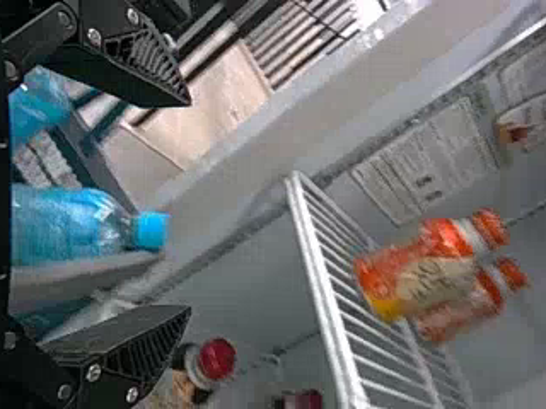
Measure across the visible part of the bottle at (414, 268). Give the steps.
Actual size ≈ 12.7 cm
Opposite edges: (363, 287), (507, 236)
Size in pixels = √((507 − 363)² + (287 − 236)²) = 153 px
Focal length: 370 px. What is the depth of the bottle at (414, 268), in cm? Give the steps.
Distance from the camera = focal length × actual size / size in pixels = 370 × 12.7 / 153 = 30.7 cm
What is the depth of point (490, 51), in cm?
34.6
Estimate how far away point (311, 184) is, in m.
0.387
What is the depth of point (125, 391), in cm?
11.7
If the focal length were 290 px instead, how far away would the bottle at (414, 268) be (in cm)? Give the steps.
Distance from the camera = focal length × actual size / size in pixels = 290 × 12.7 / 153 = 24.1 cm
